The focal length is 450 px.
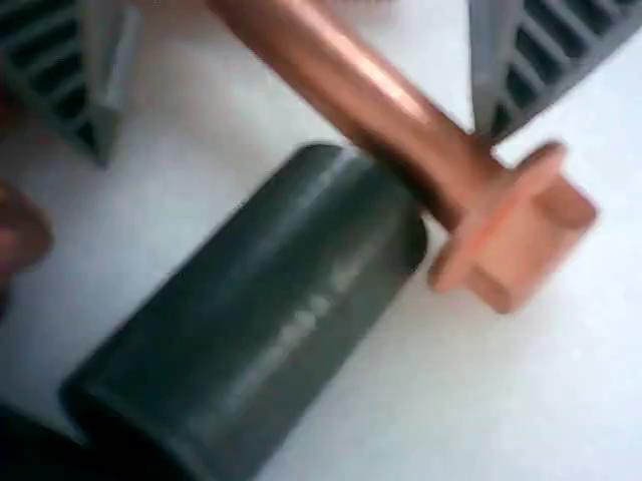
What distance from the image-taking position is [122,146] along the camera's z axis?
0.14 metres

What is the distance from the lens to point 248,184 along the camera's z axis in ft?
0.46

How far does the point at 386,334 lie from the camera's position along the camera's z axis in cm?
15.0

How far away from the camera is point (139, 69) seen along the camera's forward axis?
0.13 metres

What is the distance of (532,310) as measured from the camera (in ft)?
0.44

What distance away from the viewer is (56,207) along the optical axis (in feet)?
0.52

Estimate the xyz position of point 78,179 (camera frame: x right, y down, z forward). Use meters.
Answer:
(-0.081, -0.020, 0.152)

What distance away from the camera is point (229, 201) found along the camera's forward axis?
14.4 cm

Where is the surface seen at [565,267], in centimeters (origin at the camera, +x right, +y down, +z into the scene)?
(6.9, 0.7, 12.8)

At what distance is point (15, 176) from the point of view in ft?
0.51

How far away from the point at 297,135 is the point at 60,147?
0.262 feet

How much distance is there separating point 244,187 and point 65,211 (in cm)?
6.8
